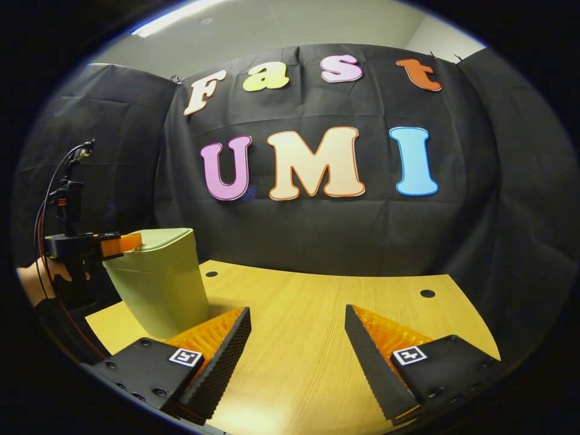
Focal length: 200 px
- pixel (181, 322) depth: 336 mm
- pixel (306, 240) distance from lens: 795 mm
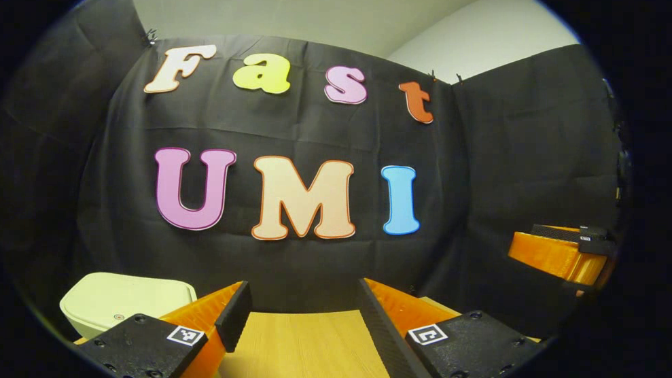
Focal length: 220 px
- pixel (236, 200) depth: 626 mm
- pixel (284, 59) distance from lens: 747 mm
